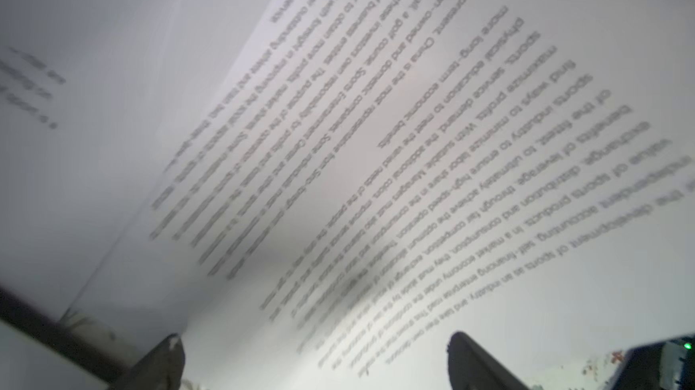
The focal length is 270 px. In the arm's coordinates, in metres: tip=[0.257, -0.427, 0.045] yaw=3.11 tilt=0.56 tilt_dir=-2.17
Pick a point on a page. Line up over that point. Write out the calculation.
Page: pixel (433, 171)
Where the gripper would land: (293, 317)
Offset right in the picture: about 0.056 m
Offset up in the picture: about 0.061 m
Picture right, in the arm's axes = (cos(yaw), sin(yaw)) = (cos(3.11), sin(3.11)) = (-1.000, 0.032)
Picture up, in the arm's axes = (-sin(yaw), cos(yaw)) = (-0.032, -1.000)
Move = offset right * picture right + offset up * picture up = 0.056 * (-1.000, 0.032) + 0.061 * (-0.032, -1.000) = (-0.058, -0.059) m
New position = tip + move = (0.257, -0.427) + (-0.058, -0.059) = (0.199, -0.486) m
Length of the move = sqrt((-0.058)^2 + (-0.059)^2) = 0.083 m
Already lined up (within 0.02 m)? 0.083 >= 0.02, so no
